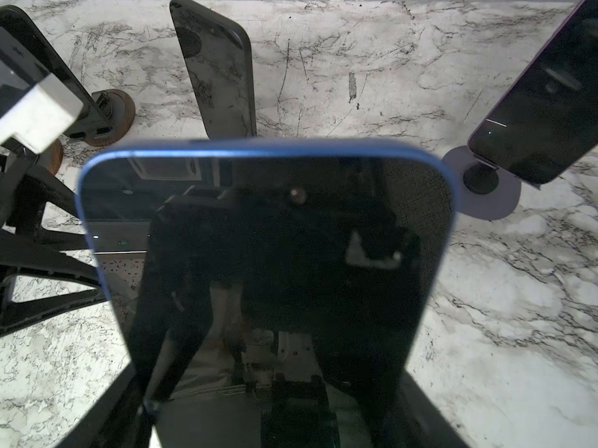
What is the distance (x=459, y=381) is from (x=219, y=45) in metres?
0.34

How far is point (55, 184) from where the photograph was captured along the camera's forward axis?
169mm

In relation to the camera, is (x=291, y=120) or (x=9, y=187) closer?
(x=9, y=187)

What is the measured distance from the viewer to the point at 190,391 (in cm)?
7.2

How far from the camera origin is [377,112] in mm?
366

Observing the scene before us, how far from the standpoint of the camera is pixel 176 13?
175 mm

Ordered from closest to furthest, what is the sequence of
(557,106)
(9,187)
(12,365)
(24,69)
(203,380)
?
1. (203,380)
2. (24,69)
3. (9,187)
4. (557,106)
5. (12,365)

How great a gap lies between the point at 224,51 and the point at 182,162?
0.17 m

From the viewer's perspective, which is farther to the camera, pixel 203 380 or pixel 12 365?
pixel 12 365

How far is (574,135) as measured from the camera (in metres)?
0.24

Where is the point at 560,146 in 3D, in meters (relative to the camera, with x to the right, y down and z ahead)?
(0.205, -0.059, 0.253)

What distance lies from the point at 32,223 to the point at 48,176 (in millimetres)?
35

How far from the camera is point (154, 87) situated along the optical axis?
1.254 ft

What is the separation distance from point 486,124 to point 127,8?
57.1 centimetres

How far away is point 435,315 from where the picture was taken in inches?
12.04

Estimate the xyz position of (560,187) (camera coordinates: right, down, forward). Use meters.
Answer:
(0.275, -0.038, 0.340)

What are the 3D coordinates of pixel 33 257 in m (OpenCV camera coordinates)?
(-0.145, 0.018, 0.128)

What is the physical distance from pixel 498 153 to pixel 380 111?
0.461 ft

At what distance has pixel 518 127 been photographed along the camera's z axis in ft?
0.85

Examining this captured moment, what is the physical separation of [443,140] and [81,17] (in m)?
0.63

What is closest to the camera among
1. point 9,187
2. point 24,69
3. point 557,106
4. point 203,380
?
point 203,380

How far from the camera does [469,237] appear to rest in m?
0.33
